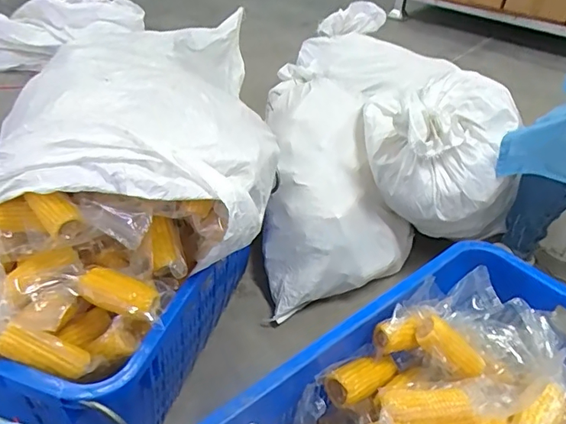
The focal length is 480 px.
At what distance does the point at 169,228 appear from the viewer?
69.8 cm

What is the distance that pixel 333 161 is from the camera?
41.64 inches

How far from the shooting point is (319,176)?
1042 mm

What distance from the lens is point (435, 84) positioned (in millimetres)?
1085

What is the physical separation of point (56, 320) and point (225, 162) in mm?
298

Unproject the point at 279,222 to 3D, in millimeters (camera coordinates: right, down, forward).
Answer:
(-9, 23, 1039)

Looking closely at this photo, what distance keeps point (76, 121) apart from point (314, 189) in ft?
1.777

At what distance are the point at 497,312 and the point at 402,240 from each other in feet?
1.235

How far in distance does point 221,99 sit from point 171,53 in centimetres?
21.5

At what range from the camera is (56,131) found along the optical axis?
1.995 ft

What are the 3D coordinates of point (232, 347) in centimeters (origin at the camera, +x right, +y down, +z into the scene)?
(-10.2, 27.4, 97.0)

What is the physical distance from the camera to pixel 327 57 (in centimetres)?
151.7

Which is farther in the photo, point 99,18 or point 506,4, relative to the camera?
point 506,4

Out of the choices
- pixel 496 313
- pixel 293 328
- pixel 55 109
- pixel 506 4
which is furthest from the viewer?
pixel 506 4

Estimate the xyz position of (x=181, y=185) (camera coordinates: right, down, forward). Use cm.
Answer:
(-12.5, -3.3, 58.9)

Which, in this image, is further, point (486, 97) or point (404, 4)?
point (404, 4)

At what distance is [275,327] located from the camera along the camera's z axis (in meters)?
1.001

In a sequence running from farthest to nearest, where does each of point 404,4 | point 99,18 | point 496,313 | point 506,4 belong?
point 404,4
point 506,4
point 99,18
point 496,313

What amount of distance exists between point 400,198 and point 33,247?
69.2 centimetres

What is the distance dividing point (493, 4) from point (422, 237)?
1735 millimetres

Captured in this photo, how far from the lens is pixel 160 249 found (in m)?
0.683

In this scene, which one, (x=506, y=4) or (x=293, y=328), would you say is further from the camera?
(x=506, y=4)

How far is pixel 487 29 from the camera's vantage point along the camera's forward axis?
2426 millimetres
